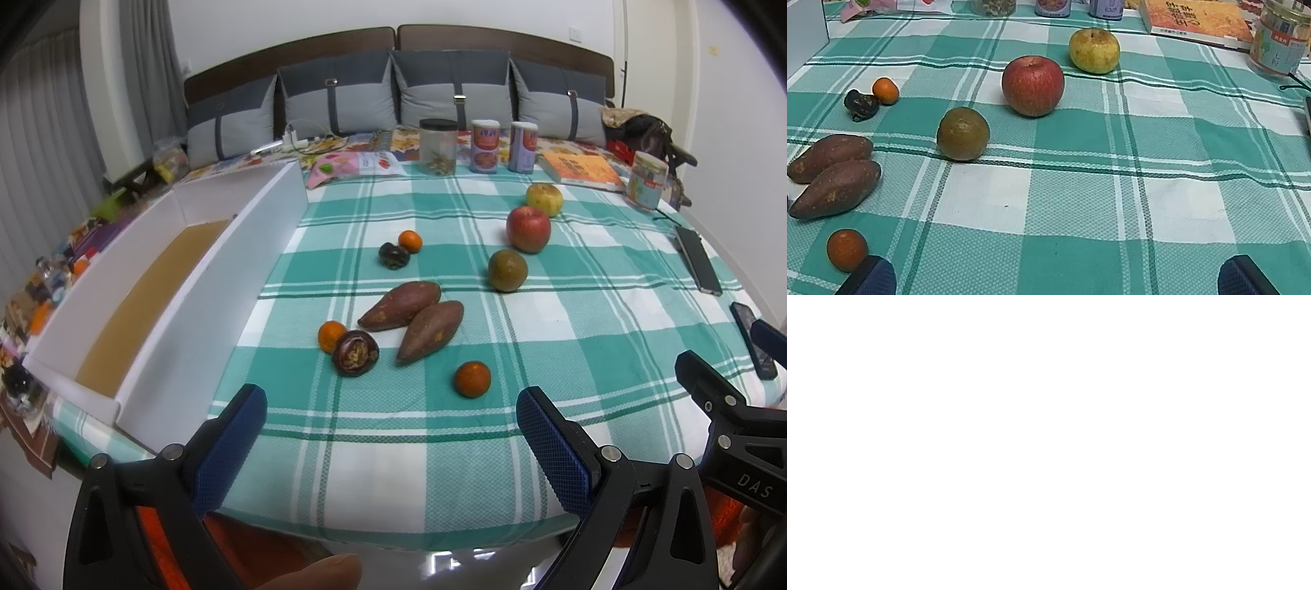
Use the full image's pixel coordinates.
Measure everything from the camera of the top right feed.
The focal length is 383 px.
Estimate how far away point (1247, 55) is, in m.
0.612
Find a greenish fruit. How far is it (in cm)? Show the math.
Location: (963, 135)
Endpoints: (963, 106), (963, 161)
Size in the image = 161 − 106 = 55 px
True size ≈ 5.0 cm
Distance = focal length × true size / size in the image = 383 × 5.0 / 55 = 34.8 cm
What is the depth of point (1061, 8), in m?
0.645
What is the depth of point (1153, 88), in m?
0.485
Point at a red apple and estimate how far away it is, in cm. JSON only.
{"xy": [1032, 85], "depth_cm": 38.2}
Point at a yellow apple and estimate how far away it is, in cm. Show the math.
Location: (1094, 50)
Endpoints: (1068, 51), (1120, 51)
Size in the image = 1120 − 1068 = 52 px
True size ≈ 6.7 cm
Distance = focal length × true size / size in the image = 383 × 6.7 / 52 = 49.3 cm
